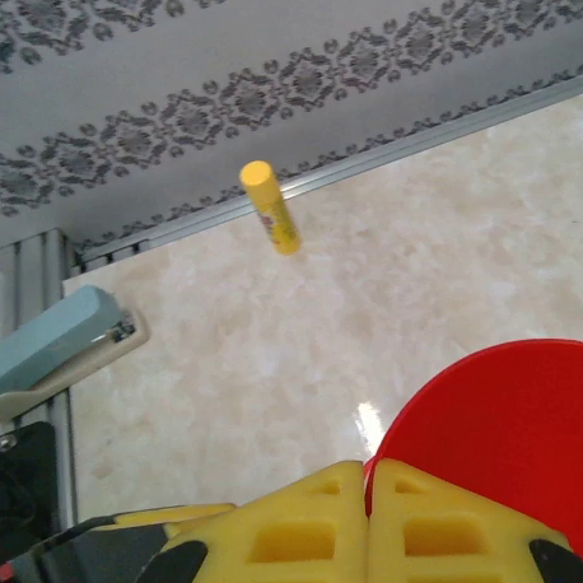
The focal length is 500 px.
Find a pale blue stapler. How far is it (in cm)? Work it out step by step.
Position in the image: (84, 331)
Endpoints: (29, 322), (66, 386)
Span in the image = √((66 − 29)² + (386 − 322)²) = 74 px
Actual span ≈ 6.6 cm
Distance from the camera = focal length × actual span ÷ span in the image = 500 × 6.6 ÷ 74 = 44.6 cm
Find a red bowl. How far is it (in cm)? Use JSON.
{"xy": [573, 433], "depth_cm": 12.5}
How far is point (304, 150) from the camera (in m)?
0.569
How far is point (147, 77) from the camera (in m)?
0.437
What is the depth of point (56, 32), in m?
0.384
